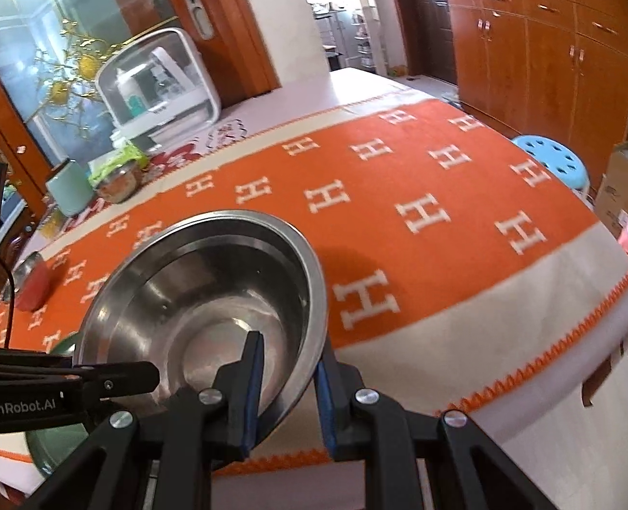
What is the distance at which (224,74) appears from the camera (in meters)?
0.691

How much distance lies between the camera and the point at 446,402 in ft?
0.542

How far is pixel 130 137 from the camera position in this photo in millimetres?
590

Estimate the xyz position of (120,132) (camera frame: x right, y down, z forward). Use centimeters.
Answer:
(-50.0, -33.1, 60.4)

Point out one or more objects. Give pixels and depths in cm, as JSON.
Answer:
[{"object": "pale green cup", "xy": [69, 194], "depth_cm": 52.6}]

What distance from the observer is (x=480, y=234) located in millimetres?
249

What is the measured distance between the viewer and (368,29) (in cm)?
241.3

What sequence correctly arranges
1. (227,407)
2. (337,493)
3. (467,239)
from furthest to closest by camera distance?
(467,239) → (337,493) → (227,407)

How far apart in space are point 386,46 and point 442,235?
3370mm

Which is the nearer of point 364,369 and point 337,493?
point 337,493

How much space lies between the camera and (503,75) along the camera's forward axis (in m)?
1.324

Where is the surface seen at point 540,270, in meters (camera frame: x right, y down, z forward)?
(0.203, 0.012, 0.206)

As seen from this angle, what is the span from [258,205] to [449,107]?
38.1 cm

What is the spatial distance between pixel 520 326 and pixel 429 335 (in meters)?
0.077

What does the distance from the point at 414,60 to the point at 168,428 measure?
11.969 ft

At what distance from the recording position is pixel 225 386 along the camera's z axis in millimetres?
82

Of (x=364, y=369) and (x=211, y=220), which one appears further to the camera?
(x=364, y=369)

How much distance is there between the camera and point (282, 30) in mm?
640
